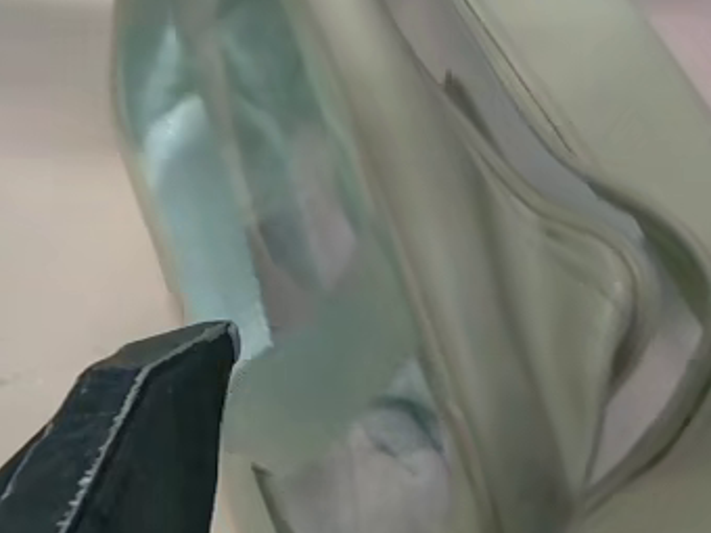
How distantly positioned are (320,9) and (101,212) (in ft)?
0.64

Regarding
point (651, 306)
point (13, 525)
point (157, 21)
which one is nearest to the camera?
point (13, 525)

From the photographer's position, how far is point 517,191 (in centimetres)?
10.5

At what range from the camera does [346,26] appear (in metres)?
0.12

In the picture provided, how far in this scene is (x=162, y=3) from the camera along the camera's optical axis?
22.2cm

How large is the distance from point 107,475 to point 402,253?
5.0cm

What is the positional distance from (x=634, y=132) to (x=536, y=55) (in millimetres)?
22

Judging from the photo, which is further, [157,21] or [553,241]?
[157,21]

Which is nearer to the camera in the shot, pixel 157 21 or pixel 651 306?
pixel 651 306

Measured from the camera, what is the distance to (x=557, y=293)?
0.10 meters

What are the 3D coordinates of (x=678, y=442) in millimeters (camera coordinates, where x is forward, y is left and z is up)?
(112, -45, -25)

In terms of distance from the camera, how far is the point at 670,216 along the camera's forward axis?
10.3cm

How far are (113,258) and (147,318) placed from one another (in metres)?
0.03

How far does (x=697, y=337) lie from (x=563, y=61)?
51mm

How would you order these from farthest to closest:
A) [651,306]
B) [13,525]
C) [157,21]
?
1. [157,21]
2. [651,306]
3. [13,525]

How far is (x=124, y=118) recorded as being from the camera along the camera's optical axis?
0.28m

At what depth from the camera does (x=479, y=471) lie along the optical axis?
0.11 metres

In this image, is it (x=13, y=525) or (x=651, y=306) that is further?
(x=651, y=306)

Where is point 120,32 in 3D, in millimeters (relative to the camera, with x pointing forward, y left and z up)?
(266, 73, 73)

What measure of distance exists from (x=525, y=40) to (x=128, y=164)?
0.20 meters

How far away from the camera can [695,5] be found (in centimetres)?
50.3

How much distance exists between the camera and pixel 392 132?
0.360ft

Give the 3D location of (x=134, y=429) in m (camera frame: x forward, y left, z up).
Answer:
(0.072, 0.018, -0.014)
